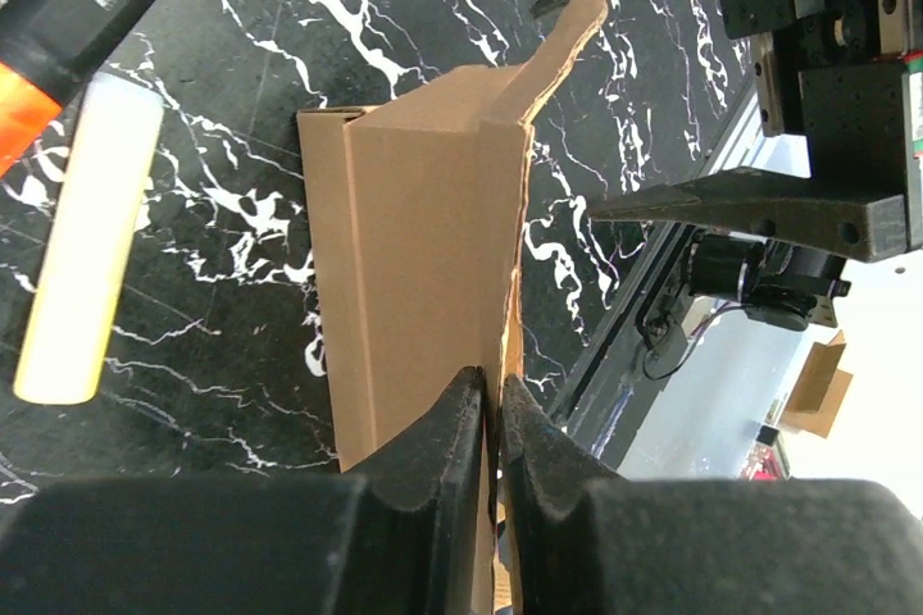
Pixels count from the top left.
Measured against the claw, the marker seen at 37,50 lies left.
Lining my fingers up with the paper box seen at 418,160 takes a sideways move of 23 mm to the left.
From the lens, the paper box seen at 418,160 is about 177 mm away.
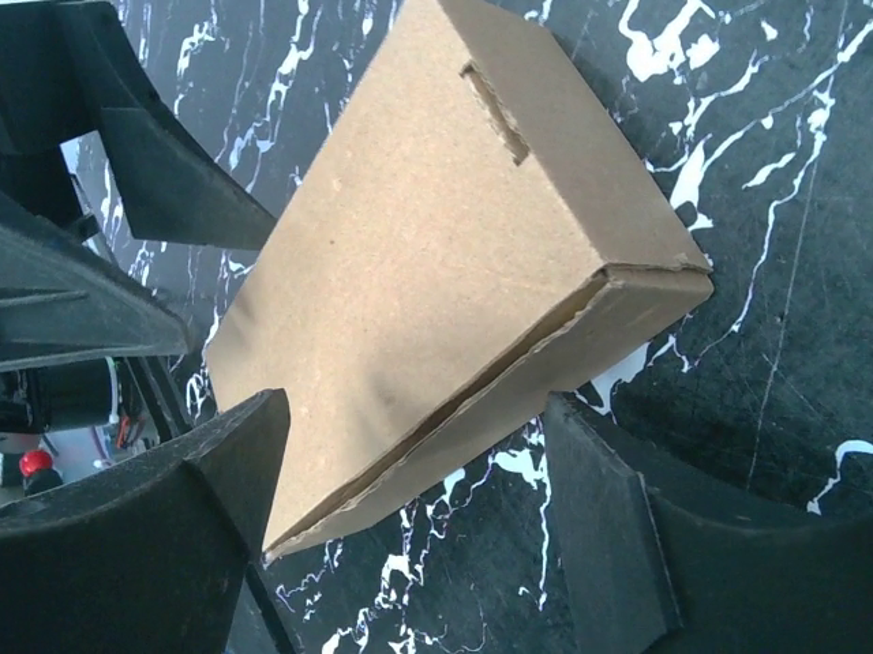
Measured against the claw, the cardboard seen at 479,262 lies right.
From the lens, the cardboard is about 136 mm away.
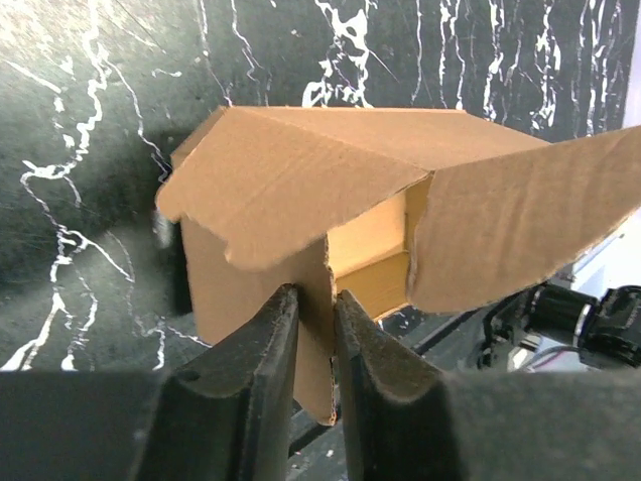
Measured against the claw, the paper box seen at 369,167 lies right.
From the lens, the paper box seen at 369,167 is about 126 mm away.
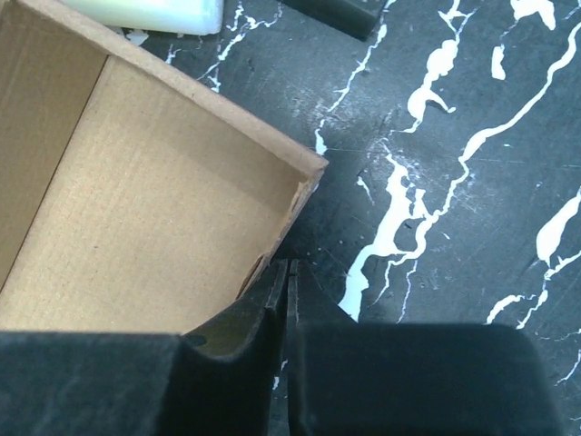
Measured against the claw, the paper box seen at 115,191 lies left.
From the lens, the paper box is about 152 mm away.
